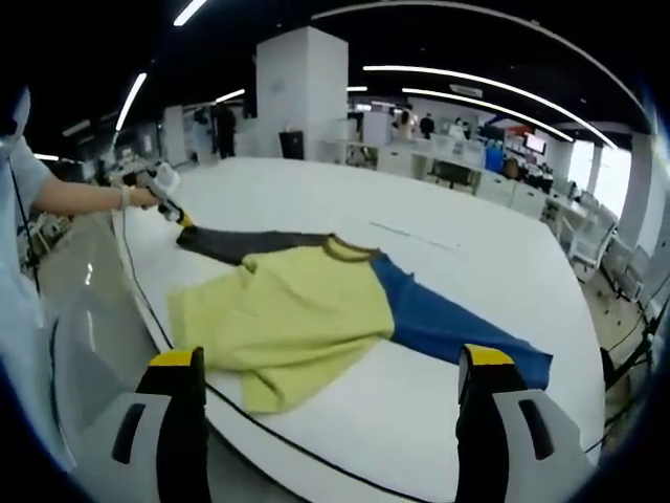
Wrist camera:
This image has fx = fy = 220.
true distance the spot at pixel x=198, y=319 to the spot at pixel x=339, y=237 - 37.0 centimeters
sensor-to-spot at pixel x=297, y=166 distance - 124.9 centimeters
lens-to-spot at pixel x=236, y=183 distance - 98.8 centimeters
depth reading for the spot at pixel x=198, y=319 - 31.2 centimeters
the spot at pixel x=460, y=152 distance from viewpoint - 193.5 centimeters
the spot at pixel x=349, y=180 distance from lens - 97.9 centimeters
